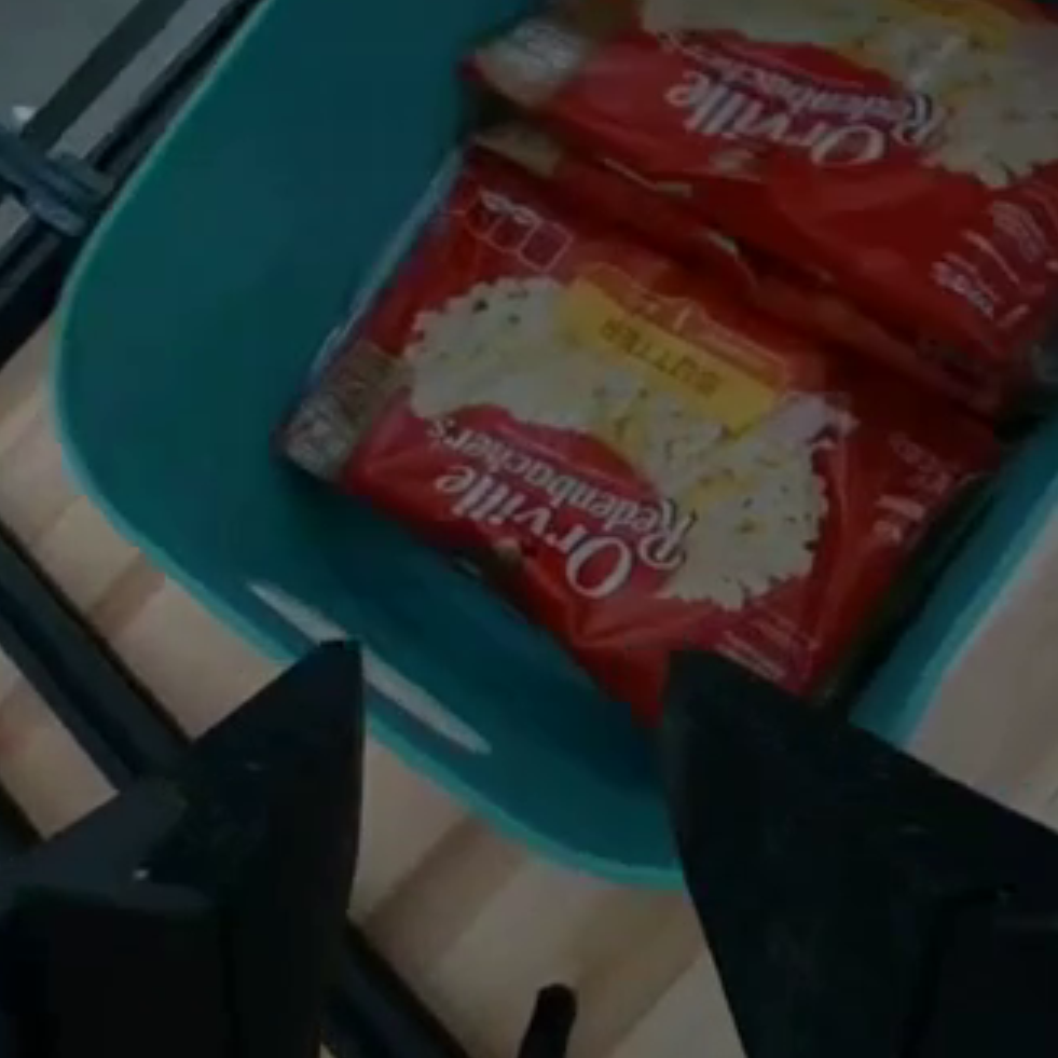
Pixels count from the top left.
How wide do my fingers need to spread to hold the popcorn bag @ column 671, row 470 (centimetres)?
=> 9.3 centimetres.
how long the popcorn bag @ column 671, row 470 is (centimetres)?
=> 14.9 centimetres.
